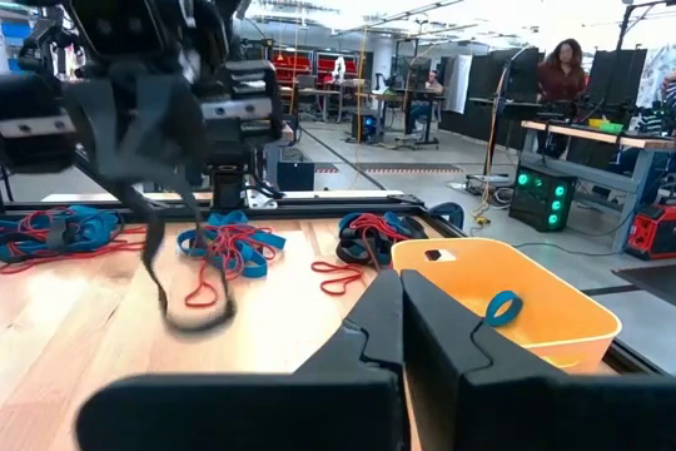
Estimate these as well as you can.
Robot, how far forward along the gripper's axis is the orange basket @ 565,327 from your fingertips (mm)? -> 227
To get my fingers lined up with the orange basket @ 565,327, which way and how far do I move sideways (mm)? Count right as positive. -> +187
In the wrist-mounted camera's picture, how far above or below the tool's aim does the orange basket @ 565,327 appear (mm)? Positive means up. -> -169
